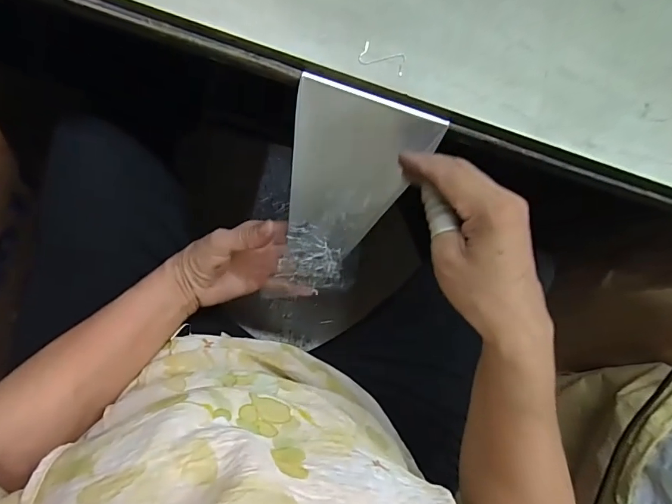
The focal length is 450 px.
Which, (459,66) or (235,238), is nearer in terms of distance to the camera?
(459,66)

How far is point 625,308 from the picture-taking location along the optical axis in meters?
0.705

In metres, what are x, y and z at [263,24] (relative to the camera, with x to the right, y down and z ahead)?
(-0.053, -0.164, 0.322)

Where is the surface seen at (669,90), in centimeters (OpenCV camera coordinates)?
(27.4, -13.3, 38.7)

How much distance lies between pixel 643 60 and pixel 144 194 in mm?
466

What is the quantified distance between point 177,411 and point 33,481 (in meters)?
0.079

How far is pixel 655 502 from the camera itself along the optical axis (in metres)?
0.489

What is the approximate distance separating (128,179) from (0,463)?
264mm

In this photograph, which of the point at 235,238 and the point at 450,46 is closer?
the point at 450,46

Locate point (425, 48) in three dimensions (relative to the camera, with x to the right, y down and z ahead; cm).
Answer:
(6.7, -15.4, 34.6)

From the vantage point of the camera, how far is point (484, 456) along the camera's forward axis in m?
0.345

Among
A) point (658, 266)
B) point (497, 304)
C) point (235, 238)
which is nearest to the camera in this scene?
point (497, 304)

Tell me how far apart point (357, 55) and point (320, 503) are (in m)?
0.296

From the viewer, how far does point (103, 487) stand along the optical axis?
0.212 metres

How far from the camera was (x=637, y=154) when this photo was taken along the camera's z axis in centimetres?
38.3

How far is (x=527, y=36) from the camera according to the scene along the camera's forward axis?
0.363 m

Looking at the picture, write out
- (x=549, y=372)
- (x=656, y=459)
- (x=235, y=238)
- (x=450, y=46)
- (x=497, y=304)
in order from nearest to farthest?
(x=497, y=304) → (x=549, y=372) → (x=450, y=46) → (x=235, y=238) → (x=656, y=459)

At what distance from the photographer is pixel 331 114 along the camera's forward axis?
0.363 meters

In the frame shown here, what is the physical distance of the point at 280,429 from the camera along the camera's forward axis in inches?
11.89

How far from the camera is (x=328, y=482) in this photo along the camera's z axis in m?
0.260

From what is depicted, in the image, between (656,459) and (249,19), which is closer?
(249,19)

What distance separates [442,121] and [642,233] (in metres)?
0.408

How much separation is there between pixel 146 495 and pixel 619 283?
698 mm
